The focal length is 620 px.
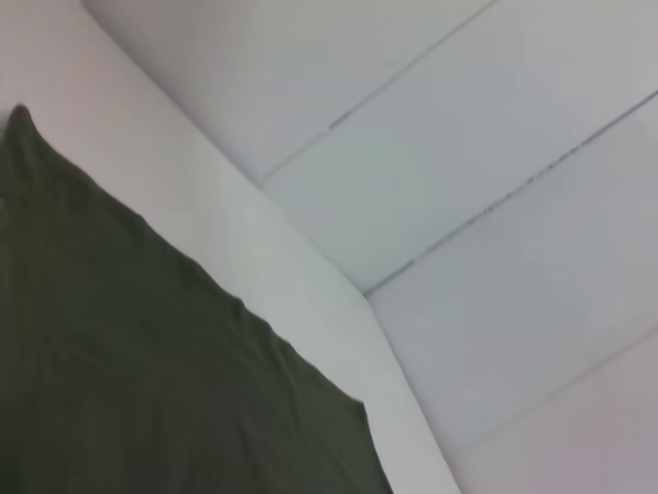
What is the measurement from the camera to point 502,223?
1.20 m

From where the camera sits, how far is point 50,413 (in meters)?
0.31

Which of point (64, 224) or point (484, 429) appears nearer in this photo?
point (64, 224)

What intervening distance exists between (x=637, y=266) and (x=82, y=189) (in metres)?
0.87

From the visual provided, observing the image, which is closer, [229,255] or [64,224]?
[64,224]

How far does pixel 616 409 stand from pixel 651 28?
0.64m

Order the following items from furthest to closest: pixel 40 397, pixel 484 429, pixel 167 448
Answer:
pixel 484 429, pixel 167 448, pixel 40 397

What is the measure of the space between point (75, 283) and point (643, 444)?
803 millimetres

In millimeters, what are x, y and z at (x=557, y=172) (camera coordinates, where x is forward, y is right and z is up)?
(1187, 443, 147)

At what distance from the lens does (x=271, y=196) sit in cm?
107.7

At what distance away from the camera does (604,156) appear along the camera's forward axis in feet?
3.78

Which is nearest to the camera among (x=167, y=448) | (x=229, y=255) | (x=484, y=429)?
(x=167, y=448)

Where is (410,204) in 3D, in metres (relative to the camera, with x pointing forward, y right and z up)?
(1.162, 0.164, 0.086)

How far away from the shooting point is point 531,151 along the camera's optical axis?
3.800ft

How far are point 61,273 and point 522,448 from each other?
0.79m

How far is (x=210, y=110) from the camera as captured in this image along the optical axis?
3.166 ft

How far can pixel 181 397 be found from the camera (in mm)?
426

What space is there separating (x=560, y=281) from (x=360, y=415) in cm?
50.4

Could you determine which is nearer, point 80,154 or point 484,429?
point 80,154

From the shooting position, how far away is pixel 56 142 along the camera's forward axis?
0.51m

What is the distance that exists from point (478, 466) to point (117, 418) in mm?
766

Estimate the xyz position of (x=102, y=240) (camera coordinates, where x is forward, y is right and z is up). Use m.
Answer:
(0.467, -0.163, 0.008)

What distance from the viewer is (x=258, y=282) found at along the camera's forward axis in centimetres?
74.2
